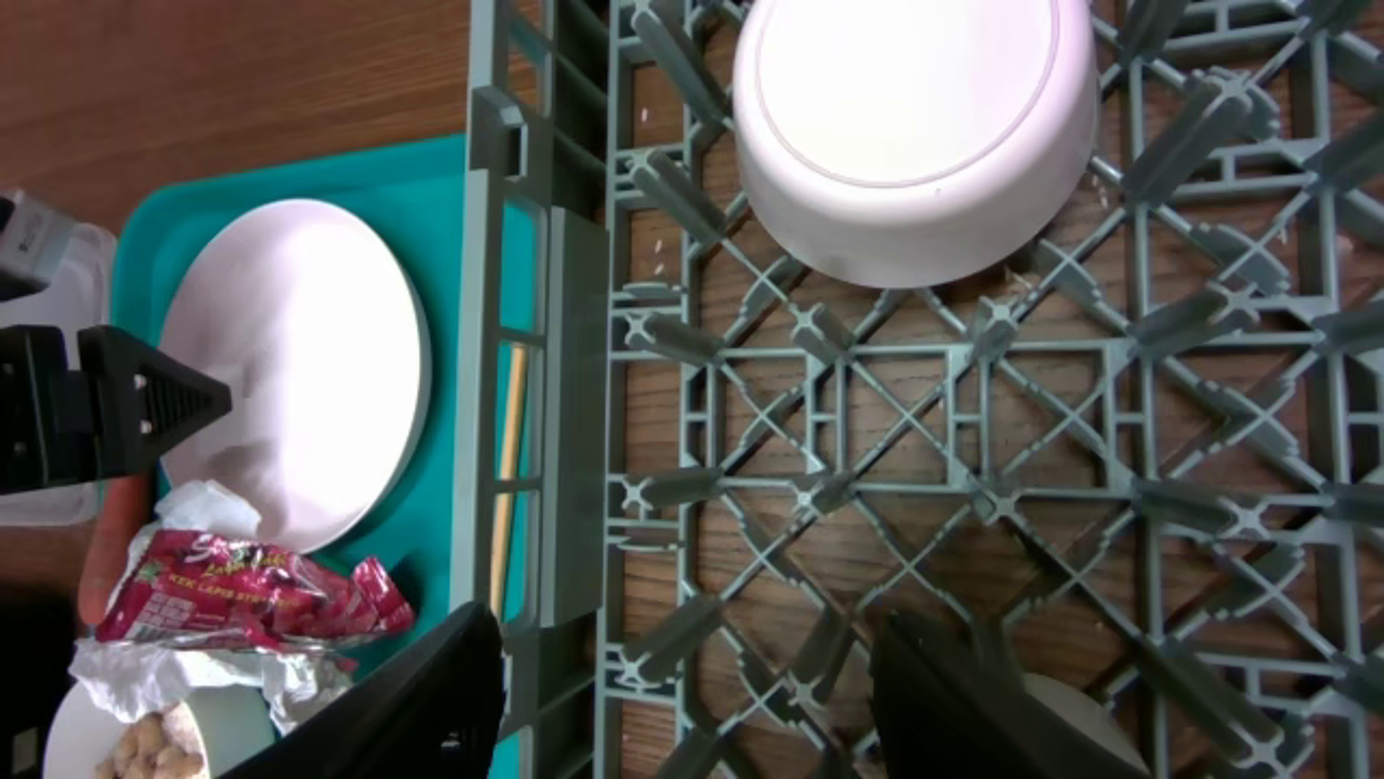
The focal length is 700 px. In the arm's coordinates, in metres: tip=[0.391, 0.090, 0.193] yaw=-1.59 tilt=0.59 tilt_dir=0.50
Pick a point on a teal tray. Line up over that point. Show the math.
Teal tray: at (396, 185)
Where the gripper would land: (839, 512)
Gap right in the image ≈ -0.231 m
Gap up in the image ≈ 0.161 m
Image right, in the arm's axes = (cos(yaw), sin(yaw)) = (cos(-1.59), sin(-1.59)) = (-0.019, -1.000)
Image up, in the arm's axes = (-sin(yaw), cos(yaw)) = (1.000, -0.019)
Move = gap right × image right + gap up × image up = -0.231 × (-0.019, -1.000) + 0.161 × (1.000, -0.019) = (0.165, 0.228) m
Goal = tip + move = (0.391, 0.090) + (0.165, 0.228) = (0.556, 0.318) m
Length of the move = √(0.165² + 0.228²) = 0.281 m
Lined up before the move (within 0.02 m)? 0.281 ≥ 0.02, so no
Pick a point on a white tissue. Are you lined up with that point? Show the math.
White tissue: at (141, 678)
Where the gripper would land: (839, 512)
Gap right in the image ≈ -0.300 m
Gap up in the image ≈ -0.081 m
Image right, in the arm's axes = (cos(yaw), sin(yaw)) = (cos(-1.59), sin(-1.59)) = (-0.019, -1.000)
Image up, in the arm's axes = (-sin(yaw), cos(yaw)) = (1.000, -0.019)
Move = gap right × image right + gap up × image up = -0.300 × (-0.019, -1.000) + (-0.081) × (1.000, -0.019) = (-0.075, 0.302) m
Goal = tip + move = (0.391, 0.090) + (-0.075, 0.302) = (0.316, 0.392) m
Length of the move = √((-0.075)² + 0.302²) = 0.311 m
Lined up (within 0.02 m)? 0.311 ≥ 0.02, so no
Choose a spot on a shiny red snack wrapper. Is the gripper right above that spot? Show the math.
Shiny red snack wrapper: at (219, 593)
Where the gripper would land: (839, 512)
Gap right in the image ≈ -0.287 m
Gap up in the image ≈ -0.048 m
Image right, in the arm's axes = (cos(yaw), sin(yaw)) = (cos(-1.59), sin(-1.59)) = (-0.019, -1.000)
Image up, in the arm's axes = (-sin(yaw), cos(yaw)) = (1.000, -0.019)
Move = gap right × image right + gap up × image up = -0.287 × (-0.019, -1.000) + (-0.048) × (1.000, -0.019) = (-0.043, 0.288) m
Goal = tip + move = (0.391, 0.090) + (-0.043, 0.288) = (0.348, 0.378) m
Length of the move = √((-0.043)² + 0.288²) = 0.291 m
Lined up (within 0.02 m)? 0.291 ≥ 0.02, so no
